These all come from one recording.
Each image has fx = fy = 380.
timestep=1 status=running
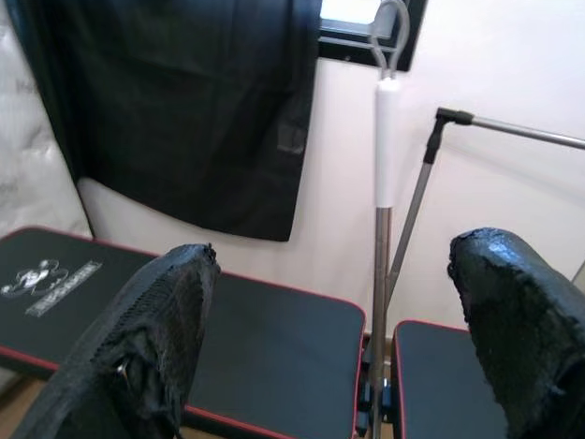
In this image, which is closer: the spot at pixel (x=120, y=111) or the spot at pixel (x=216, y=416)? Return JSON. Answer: {"estimate": "spot at pixel (x=216, y=416)"}
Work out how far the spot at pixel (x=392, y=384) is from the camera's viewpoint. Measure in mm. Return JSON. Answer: {"estimate_mm": 568}
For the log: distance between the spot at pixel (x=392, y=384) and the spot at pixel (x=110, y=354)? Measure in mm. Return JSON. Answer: {"estimate_mm": 583}
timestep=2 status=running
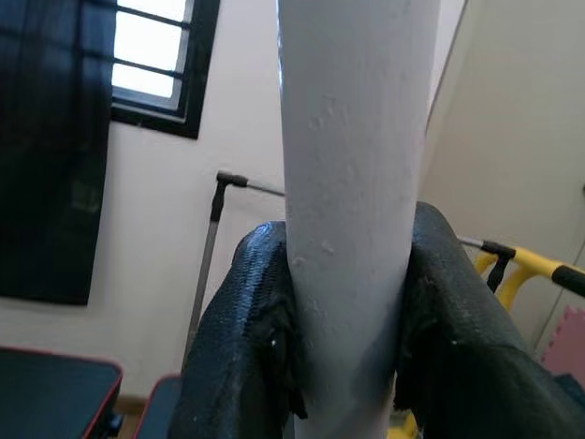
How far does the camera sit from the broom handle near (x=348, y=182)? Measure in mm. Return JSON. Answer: {"estimate_mm": 57}
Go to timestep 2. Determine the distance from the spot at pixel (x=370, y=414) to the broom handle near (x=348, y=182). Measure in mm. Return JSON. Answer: {"estimate_mm": 50}
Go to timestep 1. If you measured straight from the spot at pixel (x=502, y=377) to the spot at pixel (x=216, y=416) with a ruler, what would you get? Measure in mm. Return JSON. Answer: {"estimate_mm": 471}
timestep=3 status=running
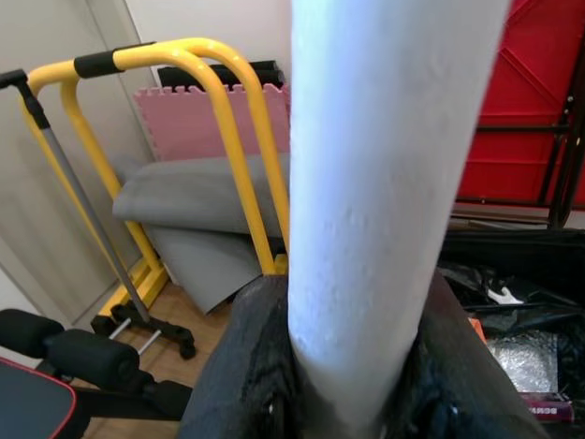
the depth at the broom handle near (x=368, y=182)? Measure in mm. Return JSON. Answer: {"estimate_mm": 61}
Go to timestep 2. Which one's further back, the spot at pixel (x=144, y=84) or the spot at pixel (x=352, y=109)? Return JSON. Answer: {"estimate": "spot at pixel (x=144, y=84)"}
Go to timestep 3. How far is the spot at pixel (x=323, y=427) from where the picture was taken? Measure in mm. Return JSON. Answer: {"estimate_mm": 72}
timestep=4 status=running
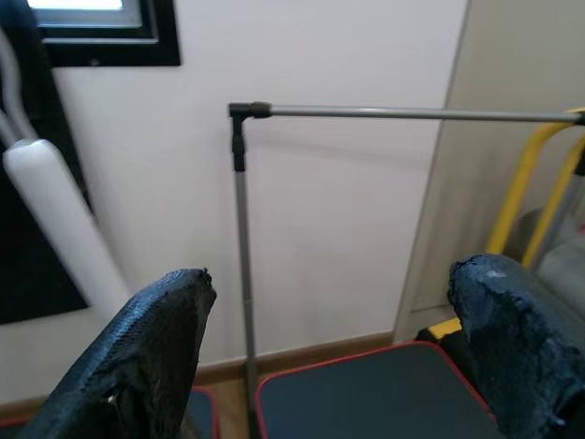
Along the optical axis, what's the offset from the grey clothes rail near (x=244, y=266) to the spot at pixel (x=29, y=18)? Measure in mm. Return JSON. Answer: {"estimate_mm": -194}
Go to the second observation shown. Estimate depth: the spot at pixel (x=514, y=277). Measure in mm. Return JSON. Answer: {"estimate_mm": 871}
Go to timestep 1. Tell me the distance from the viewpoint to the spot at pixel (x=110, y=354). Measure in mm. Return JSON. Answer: {"estimate_mm": 62}
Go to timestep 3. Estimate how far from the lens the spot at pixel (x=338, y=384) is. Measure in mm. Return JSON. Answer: {"estimate_mm": 65}
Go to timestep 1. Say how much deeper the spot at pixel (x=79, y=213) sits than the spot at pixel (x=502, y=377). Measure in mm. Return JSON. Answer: {"estimate_mm": 1033}
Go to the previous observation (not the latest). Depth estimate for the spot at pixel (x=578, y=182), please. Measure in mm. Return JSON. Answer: {"estimate_mm": 896}
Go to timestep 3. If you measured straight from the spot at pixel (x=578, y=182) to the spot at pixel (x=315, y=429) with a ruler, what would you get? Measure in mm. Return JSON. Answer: {"estimate_mm": 1072}
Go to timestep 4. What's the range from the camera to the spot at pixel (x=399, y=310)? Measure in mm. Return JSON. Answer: {"estimate_mm": 1126}
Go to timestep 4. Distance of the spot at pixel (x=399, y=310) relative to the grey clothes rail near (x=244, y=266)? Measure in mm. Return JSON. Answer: {"estimate_mm": 592}
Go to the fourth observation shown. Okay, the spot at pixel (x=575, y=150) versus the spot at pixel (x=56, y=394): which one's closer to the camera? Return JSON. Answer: {"estimate": "spot at pixel (x=56, y=394)"}
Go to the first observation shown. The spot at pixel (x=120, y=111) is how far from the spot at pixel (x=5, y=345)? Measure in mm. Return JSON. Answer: {"estimate_mm": 604}
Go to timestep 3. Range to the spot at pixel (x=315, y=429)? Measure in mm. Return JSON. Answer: {"estimate_mm": 73}
